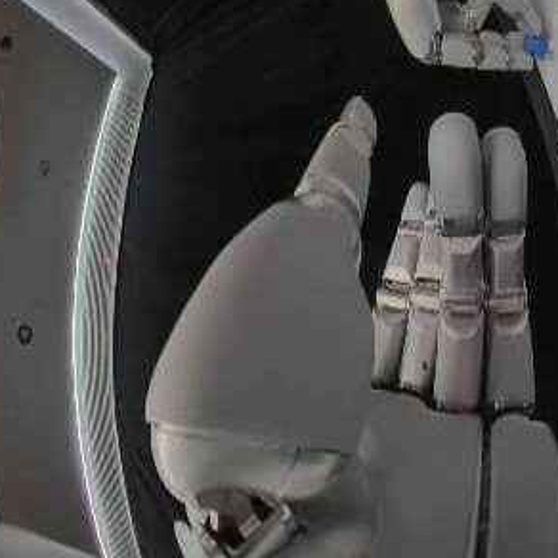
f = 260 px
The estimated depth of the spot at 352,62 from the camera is 0.71 metres.
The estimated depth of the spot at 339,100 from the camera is 0.72 metres.
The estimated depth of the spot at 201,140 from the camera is 1.08 metres.
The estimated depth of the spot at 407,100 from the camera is 0.60 metres.
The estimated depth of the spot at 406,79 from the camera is 0.60 metres.
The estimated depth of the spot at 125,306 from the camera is 1.30 metres.
